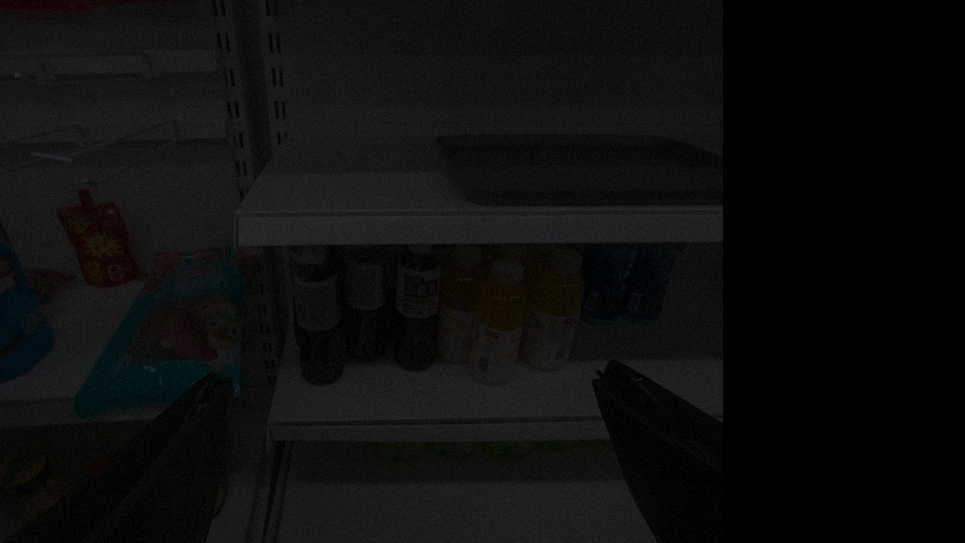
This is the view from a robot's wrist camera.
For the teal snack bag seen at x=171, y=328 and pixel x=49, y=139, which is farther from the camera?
Pixel x=49, y=139

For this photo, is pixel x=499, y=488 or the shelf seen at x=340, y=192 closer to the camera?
The shelf seen at x=340, y=192

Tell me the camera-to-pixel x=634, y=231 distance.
0.468 m

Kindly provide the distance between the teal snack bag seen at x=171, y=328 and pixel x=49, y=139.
0.399 m

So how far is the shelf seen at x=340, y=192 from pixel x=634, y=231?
0.316 m

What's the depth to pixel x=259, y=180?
0.561 m

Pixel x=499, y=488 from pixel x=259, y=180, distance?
0.673 m

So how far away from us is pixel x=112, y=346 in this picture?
0.636 m

